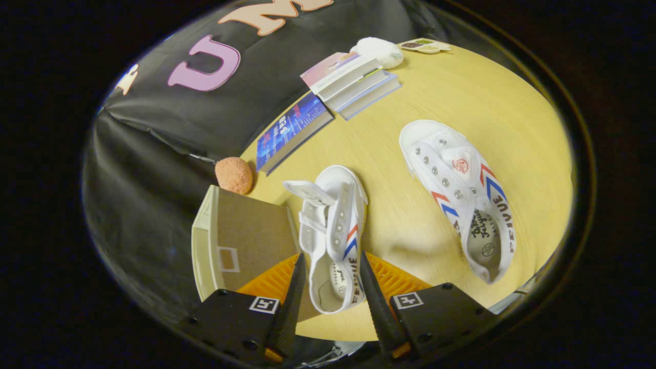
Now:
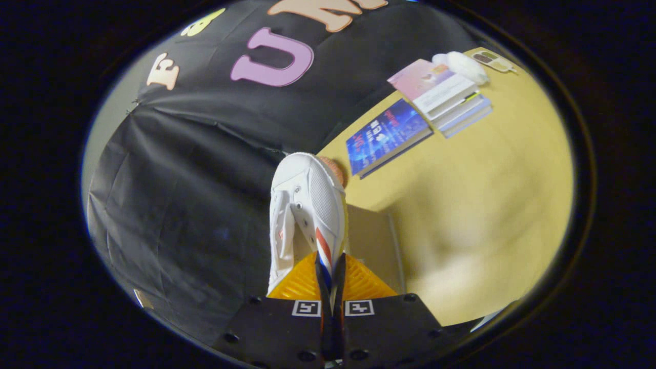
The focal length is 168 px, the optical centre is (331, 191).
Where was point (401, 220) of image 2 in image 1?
[296, 210]
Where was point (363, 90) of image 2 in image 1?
[282, 91]
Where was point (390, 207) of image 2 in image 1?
[289, 199]
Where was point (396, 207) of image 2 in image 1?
[293, 198]
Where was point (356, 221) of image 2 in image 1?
[228, 207]
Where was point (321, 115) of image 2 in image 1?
[241, 118]
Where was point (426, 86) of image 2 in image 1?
[328, 72]
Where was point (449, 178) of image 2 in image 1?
[346, 159]
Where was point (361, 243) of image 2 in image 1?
[230, 230]
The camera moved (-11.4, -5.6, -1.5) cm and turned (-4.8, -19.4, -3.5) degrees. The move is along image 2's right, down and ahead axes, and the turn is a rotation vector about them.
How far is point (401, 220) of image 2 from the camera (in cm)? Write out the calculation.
In image 1: (296, 210)
Lens distortion: too large to triangulate
Estimated depth: about 35.5 cm
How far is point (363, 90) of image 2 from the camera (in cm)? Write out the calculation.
In image 1: (282, 91)
Lens distortion: too large to triangulate
Estimated depth: about 56.1 cm
